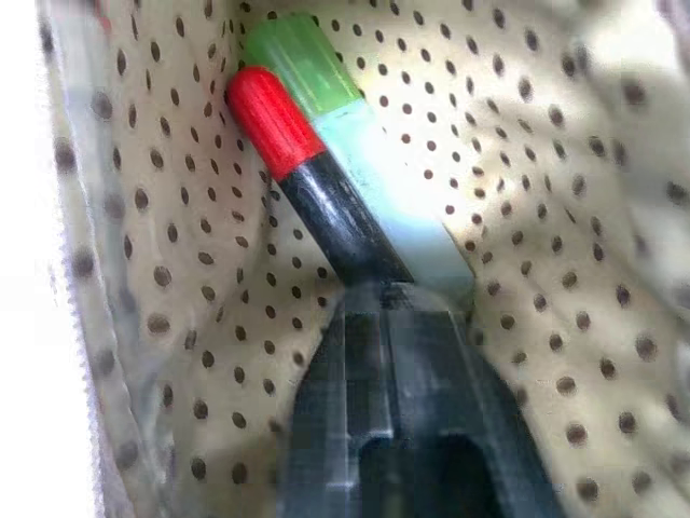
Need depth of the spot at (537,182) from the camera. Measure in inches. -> 4.6
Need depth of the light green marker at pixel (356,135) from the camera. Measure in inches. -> 4.9
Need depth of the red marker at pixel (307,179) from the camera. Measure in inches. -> 4.5
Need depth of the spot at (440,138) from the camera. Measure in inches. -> 5.2
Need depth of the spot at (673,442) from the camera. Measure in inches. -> 3.1
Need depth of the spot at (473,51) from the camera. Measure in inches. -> 4.6
